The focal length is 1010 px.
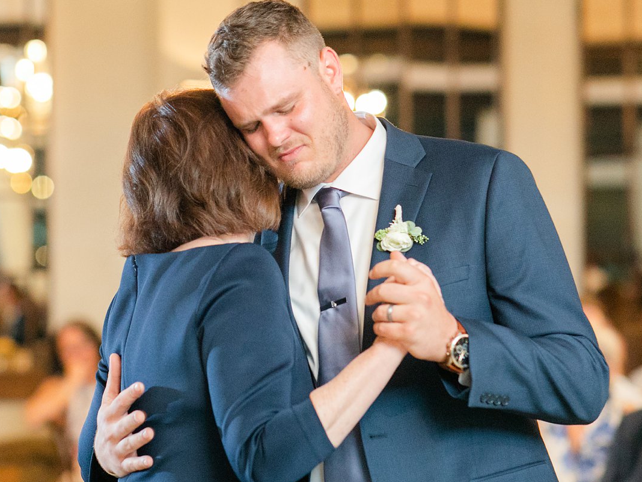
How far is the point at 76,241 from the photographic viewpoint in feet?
24.9

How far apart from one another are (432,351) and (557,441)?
344cm

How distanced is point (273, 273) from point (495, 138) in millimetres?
7095

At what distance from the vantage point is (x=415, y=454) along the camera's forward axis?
5.64 feet

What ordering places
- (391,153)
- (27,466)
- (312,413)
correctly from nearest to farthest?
1. (312,413)
2. (391,153)
3. (27,466)

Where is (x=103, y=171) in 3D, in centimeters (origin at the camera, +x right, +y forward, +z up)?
(-166, 765, 53)

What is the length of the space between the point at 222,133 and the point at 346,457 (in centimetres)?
60

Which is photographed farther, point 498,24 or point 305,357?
point 498,24

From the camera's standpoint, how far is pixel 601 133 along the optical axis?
8.68 meters

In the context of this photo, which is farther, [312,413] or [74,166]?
[74,166]

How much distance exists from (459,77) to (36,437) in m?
4.40

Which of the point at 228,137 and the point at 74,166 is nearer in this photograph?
the point at 228,137

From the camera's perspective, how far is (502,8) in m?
8.40

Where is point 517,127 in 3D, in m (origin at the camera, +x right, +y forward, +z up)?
(1.60, 8.41, 0.93)

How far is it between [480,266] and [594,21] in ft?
24.4

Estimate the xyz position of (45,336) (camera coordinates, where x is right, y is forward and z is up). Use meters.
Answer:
(-2.11, 7.66, -0.73)

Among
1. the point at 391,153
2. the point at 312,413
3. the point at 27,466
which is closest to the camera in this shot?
the point at 312,413

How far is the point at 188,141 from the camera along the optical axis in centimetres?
169

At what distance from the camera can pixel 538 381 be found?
165cm

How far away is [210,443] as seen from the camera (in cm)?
160

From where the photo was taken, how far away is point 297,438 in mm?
1481

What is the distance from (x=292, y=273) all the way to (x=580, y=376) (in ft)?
1.71

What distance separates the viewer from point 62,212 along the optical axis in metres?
7.59
